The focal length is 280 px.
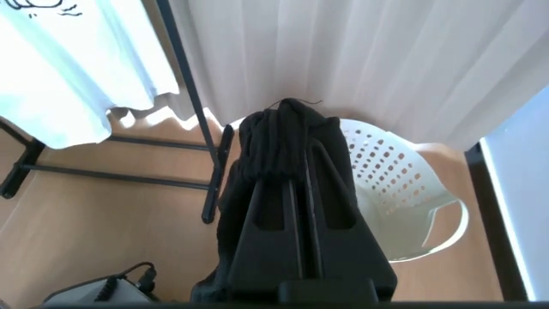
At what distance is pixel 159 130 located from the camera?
1172 mm

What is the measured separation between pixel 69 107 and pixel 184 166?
46.7 cm

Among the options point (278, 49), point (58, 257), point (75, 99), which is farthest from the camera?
point (58, 257)

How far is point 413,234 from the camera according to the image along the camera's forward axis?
0.707 m

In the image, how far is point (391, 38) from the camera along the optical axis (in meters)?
0.741

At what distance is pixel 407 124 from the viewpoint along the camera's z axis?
105.2 centimetres

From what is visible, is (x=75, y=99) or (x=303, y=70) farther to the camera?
(x=303, y=70)

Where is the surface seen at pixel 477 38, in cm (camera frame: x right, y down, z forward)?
(52.6, -30.0, 70.9)

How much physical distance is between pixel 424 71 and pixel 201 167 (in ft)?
2.716

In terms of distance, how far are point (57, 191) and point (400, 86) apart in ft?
4.134

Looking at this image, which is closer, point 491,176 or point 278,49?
point 278,49

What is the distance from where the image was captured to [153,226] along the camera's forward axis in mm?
961

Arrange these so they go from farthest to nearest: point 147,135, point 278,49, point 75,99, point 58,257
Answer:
point 147,135, point 58,257, point 278,49, point 75,99

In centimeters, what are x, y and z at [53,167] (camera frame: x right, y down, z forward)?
(-84.0, 4.9, 105.8)

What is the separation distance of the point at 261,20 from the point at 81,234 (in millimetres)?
908

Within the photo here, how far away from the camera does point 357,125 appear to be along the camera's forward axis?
815 mm

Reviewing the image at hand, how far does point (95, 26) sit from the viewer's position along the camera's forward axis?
1.965ft

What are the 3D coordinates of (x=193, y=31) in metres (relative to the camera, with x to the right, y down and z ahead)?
(-0.221, -0.344, 0.774)

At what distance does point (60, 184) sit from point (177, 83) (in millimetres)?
601

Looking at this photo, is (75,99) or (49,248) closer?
(75,99)

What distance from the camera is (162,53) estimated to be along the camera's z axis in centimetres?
75.3

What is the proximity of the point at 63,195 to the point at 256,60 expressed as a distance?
0.857 m

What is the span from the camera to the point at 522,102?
0.845 meters
